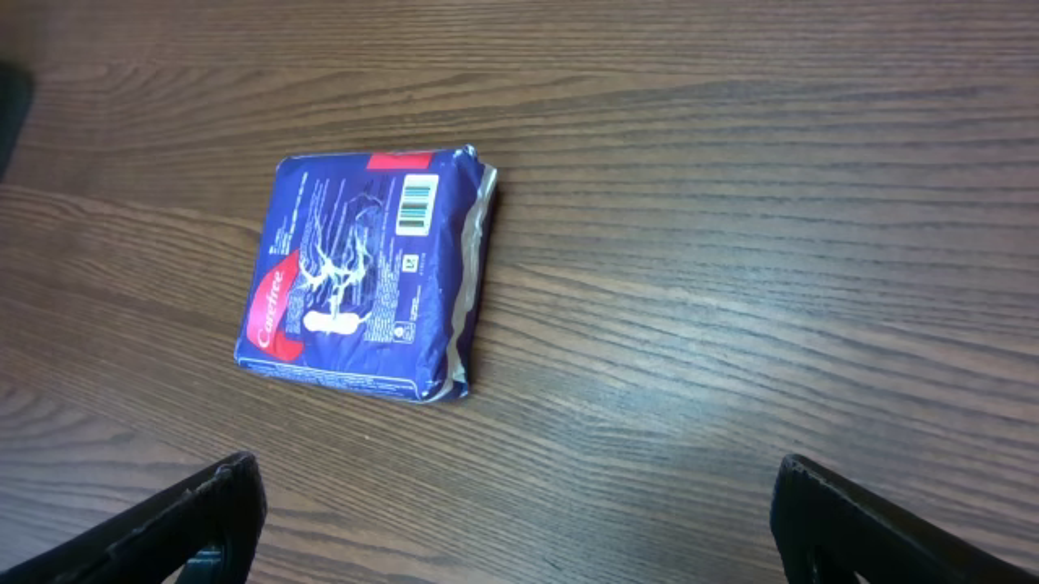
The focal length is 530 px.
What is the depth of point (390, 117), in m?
0.356
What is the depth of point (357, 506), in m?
0.302
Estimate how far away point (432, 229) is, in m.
0.258
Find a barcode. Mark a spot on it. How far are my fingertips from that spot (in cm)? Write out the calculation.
Where the fingertips would meet: pixel (513, 482), depth ≈ 9.5 cm
Barcode: pixel (419, 184), depth ≈ 26.7 cm
Ahead = object depth − fingertip depth = 26.7 − 9.5 = 17.2 cm
Right of the fingertips ≈ -4.8 cm
Down from the fingertips ≈ -8.8 cm
Distance = √(ahead² + right² + down²) = √(17.2² + (-4.8)² + (-8.8)²) = 19.9 cm
